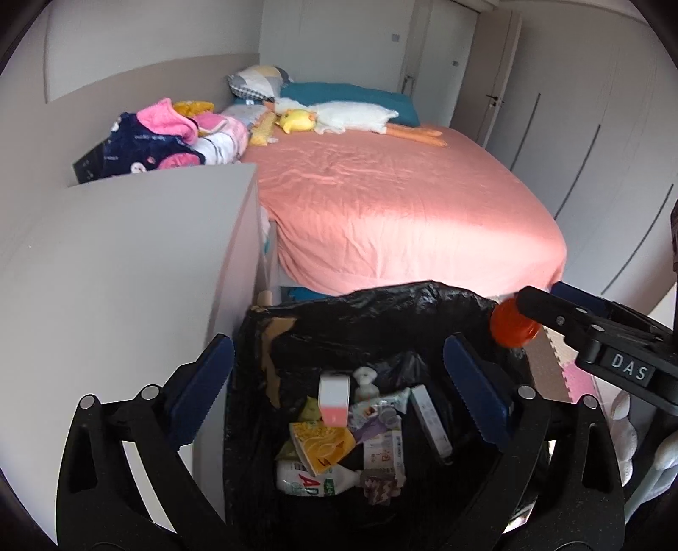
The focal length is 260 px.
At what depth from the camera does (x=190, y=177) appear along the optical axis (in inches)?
13.34

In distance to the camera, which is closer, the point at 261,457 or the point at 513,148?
the point at 261,457

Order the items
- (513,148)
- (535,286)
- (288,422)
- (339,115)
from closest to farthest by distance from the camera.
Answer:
(288,422), (535,286), (339,115), (513,148)

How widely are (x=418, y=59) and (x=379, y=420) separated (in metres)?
4.294

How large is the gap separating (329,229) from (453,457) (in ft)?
2.360

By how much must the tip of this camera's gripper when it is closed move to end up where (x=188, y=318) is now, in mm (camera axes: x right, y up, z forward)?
(-127, -6, 60)

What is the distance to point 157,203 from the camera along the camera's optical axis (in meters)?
0.290

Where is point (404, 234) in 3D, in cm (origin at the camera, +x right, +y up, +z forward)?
(22.0, 12.6, 88.8)

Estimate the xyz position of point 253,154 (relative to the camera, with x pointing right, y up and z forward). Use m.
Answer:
(-0.384, 0.513, 1.031)

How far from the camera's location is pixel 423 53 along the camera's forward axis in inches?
107.95

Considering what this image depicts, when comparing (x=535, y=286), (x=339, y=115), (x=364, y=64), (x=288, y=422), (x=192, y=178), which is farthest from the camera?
(x=364, y=64)

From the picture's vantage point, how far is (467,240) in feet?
3.031

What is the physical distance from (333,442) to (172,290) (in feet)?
1.017

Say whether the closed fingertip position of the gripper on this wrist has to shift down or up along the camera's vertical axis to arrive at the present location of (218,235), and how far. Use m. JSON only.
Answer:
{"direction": "up", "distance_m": 0.073}

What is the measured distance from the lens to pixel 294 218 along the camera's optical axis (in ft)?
2.648

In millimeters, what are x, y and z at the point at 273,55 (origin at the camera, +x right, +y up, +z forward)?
(-684, 2188, 1938)

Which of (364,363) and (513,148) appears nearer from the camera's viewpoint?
(364,363)

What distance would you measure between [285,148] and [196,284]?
3.531 ft

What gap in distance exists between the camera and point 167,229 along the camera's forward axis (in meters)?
0.257

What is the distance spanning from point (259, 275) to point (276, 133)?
40.83 inches

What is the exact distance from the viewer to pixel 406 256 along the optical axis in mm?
945

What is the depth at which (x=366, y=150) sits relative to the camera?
120.5 cm

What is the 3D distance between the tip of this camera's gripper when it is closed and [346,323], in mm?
232

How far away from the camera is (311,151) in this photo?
1.120 meters

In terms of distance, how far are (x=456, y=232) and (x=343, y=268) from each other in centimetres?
44.9

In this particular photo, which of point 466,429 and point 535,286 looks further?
point 535,286

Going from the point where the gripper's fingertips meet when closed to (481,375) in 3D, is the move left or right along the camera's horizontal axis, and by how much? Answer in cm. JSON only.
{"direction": "right", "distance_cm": 5.2}
